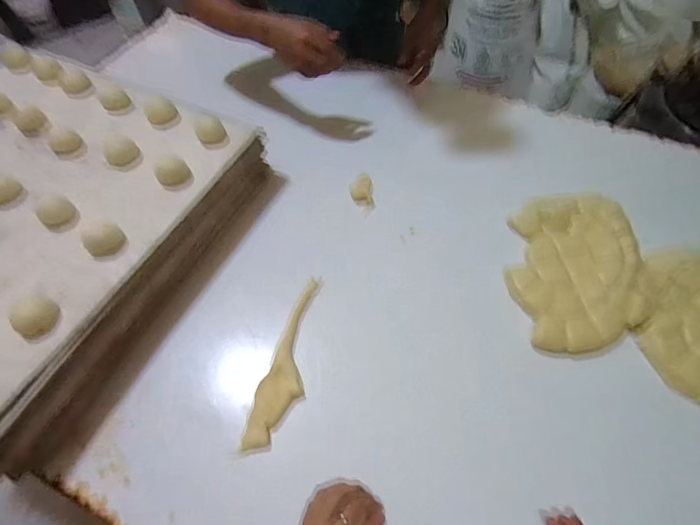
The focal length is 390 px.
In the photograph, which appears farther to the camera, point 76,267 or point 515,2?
point 515,2

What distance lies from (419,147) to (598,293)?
44.8 cm

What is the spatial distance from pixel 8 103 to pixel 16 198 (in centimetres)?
27.0

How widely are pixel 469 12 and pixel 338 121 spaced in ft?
4.93

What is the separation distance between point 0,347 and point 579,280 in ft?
2.67

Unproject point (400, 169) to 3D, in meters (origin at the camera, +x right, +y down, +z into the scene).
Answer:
(0.106, -0.194, 0.820)

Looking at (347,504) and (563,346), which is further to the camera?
(563,346)

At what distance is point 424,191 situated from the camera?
2.675ft

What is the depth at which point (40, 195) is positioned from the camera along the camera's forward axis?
60.4 cm

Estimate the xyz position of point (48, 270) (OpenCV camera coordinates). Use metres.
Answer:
(-0.416, 0.011, 0.543)

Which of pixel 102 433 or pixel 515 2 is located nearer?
pixel 102 433

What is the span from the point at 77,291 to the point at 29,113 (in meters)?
0.43

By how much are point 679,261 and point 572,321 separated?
0.790ft

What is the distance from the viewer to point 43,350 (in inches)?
18.85

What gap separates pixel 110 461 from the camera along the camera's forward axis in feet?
1.70

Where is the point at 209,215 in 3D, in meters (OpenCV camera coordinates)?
(-0.234, -0.078, 0.655)

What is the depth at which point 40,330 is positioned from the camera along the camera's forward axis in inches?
18.91

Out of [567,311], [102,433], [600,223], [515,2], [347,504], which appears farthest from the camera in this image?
[515,2]

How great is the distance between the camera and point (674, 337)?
60.2cm

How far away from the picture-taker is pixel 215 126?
26.47 inches

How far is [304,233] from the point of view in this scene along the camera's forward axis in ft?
2.42

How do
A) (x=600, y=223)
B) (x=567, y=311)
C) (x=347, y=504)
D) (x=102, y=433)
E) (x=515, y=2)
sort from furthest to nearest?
(x=515, y=2) > (x=600, y=223) > (x=567, y=311) > (x=102, y=433) > (x=347, y=504)

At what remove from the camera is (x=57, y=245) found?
56.0cm
